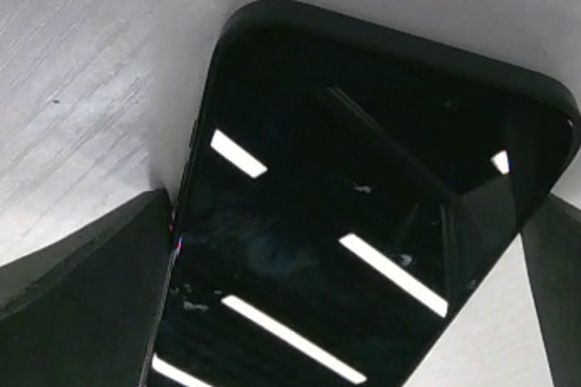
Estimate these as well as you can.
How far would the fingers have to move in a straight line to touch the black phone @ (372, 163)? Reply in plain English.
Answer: That's about 0.024 m.
